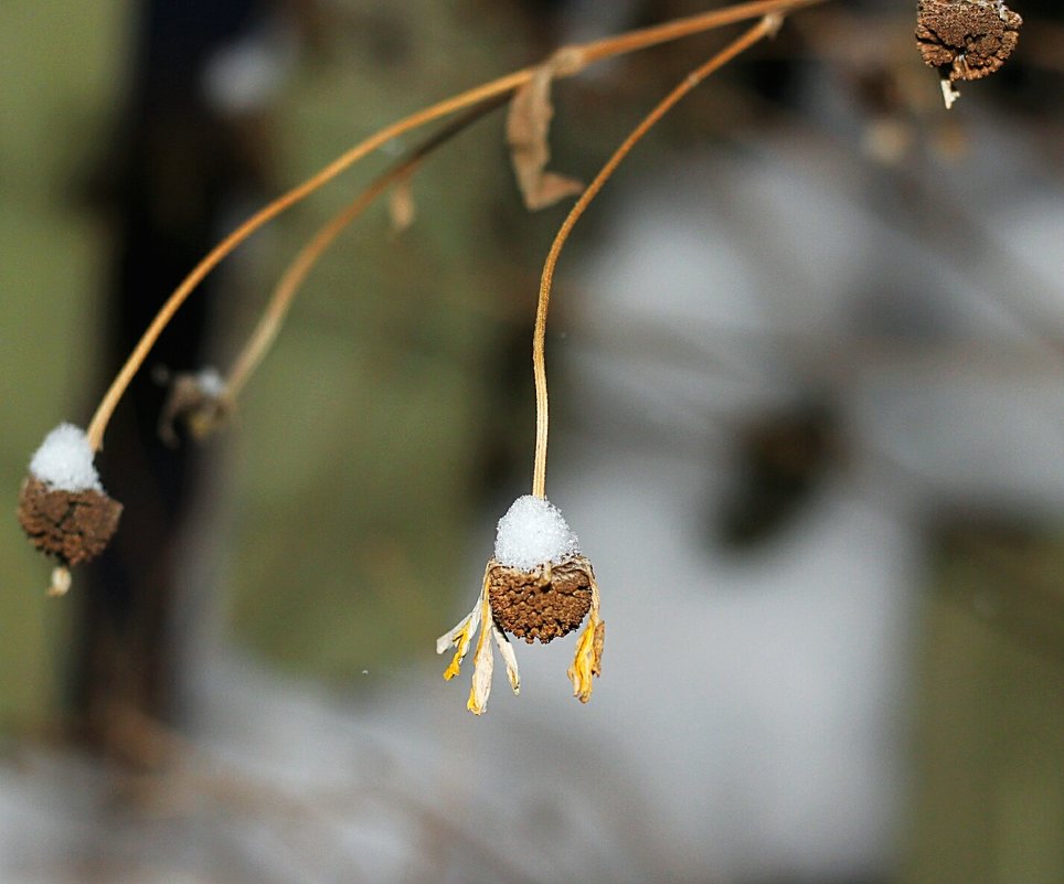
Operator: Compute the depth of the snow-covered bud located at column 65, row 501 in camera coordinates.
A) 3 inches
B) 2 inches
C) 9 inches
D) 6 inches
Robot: C) 9 inches
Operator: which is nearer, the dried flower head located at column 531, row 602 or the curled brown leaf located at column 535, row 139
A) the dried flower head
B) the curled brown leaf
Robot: A) the dried flower head
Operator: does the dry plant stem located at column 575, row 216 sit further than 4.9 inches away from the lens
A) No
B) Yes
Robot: B) Yes
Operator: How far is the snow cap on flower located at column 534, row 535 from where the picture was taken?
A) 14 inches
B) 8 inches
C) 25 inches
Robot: B) 8 inches
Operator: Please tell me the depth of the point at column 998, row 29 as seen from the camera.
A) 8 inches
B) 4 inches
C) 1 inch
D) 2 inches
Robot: A) 8 inches
